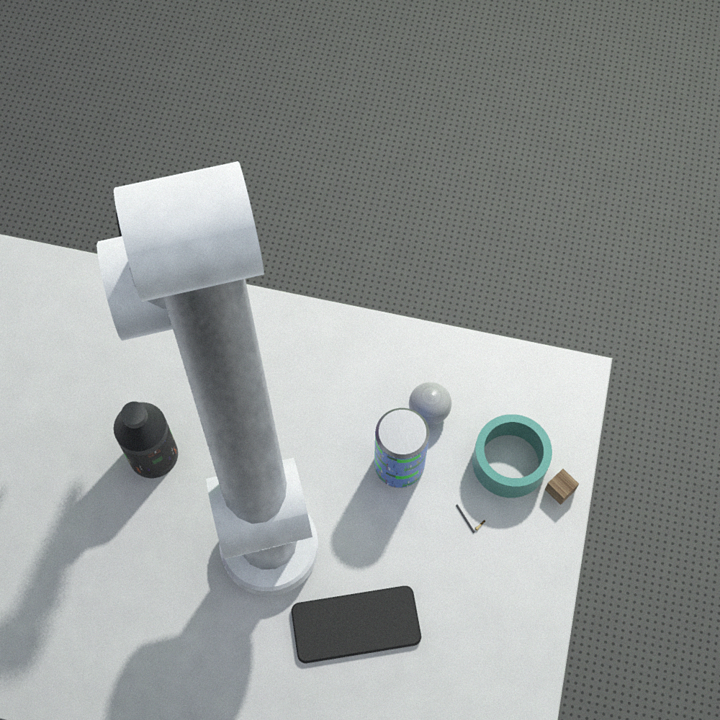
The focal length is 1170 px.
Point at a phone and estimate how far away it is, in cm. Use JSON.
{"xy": [356, 624], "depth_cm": 143.8}
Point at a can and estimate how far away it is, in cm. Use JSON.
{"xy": [401, 447], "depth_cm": 141.2}
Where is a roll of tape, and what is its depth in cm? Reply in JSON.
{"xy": [520, 430], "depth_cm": 152.6}
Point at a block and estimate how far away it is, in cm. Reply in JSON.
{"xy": [561, 486], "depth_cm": 149.0}
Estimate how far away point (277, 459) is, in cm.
121.7
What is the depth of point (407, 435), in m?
1.418
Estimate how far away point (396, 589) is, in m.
1.456
